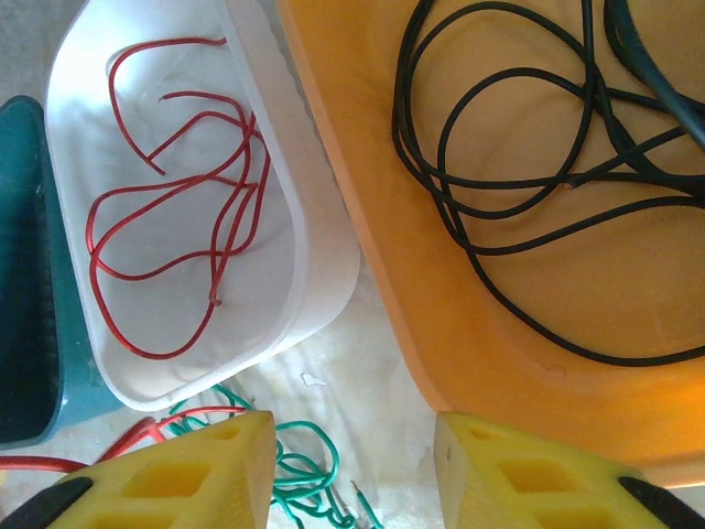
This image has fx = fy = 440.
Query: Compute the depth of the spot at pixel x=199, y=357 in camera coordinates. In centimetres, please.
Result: 27.4 cm
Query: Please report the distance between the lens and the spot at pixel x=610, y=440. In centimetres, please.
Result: 13.3 cm
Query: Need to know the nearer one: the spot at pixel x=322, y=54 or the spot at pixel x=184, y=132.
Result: The spot at pixel x=322, y=54
